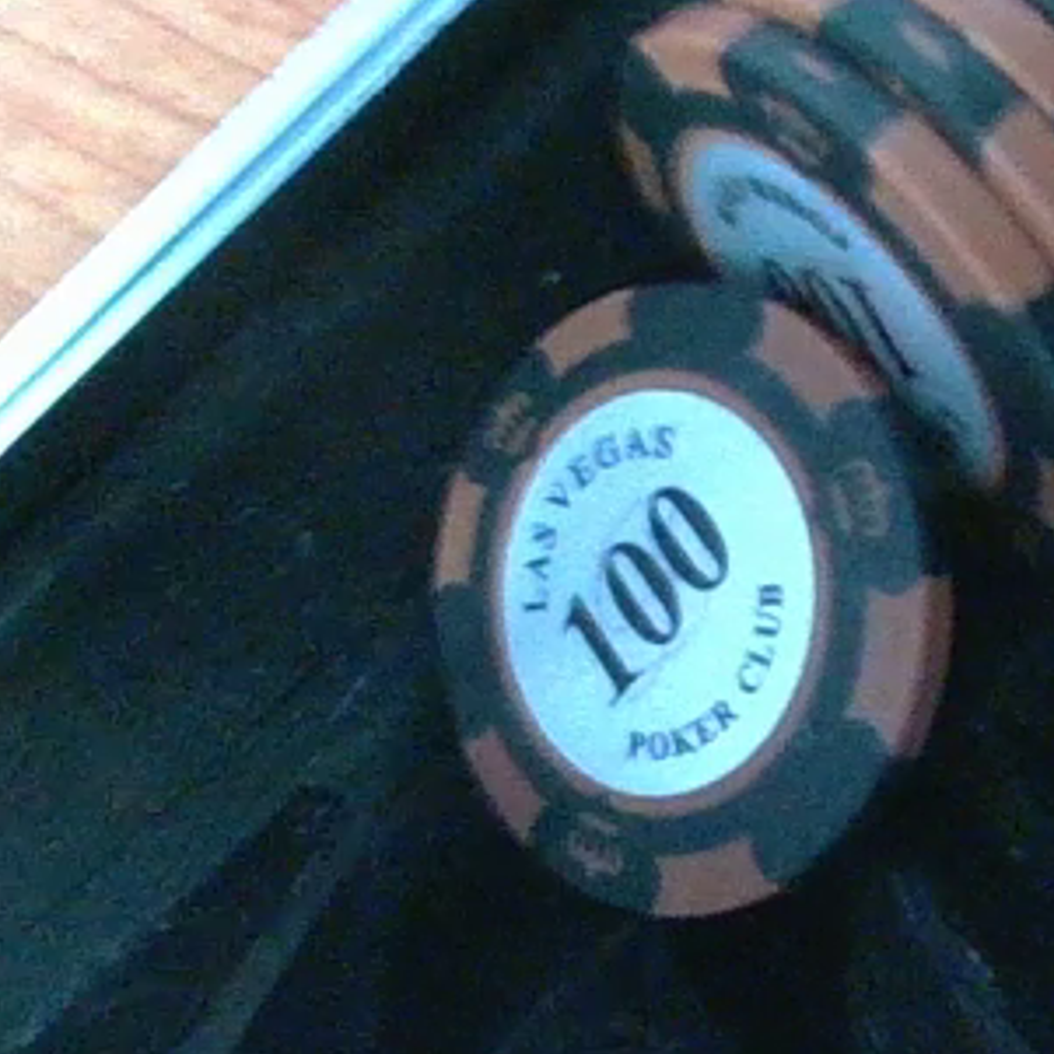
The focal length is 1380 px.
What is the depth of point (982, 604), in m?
0.084
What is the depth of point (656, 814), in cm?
7.8
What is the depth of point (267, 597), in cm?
10.0
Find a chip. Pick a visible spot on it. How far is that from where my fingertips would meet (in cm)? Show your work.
Where the fingertips would meet: pixel (612, 858), depth ≈ 9.5 cm
Chip: pixel (691, 604), depth ≈ 7.9 cm
Forward = object depth − fingertip depth = 7.9 − 9.5 = -1.6 cm
Right of the fingertips ≈ 0.4 cm
Down from the fingertips ≈ -2.1 cm
Total distance = √(forward² + right² + down²) = √((-1.6)² + 0.4² + (-2.1)²) = 2.7 cm
